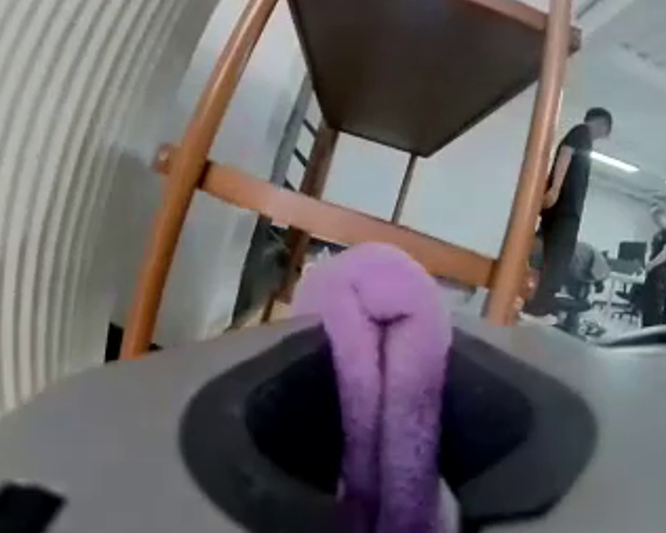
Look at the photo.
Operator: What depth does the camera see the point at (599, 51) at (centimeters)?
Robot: 166cm.
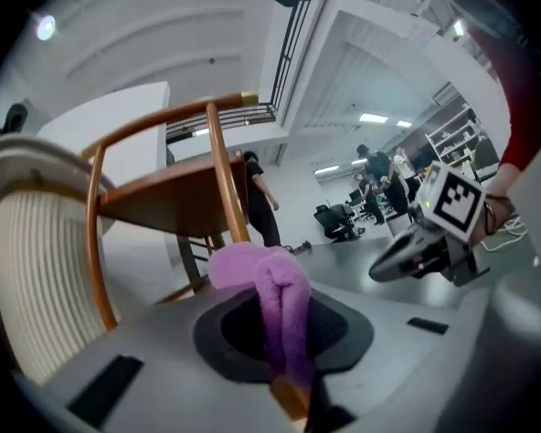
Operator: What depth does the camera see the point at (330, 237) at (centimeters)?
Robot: 274cm.
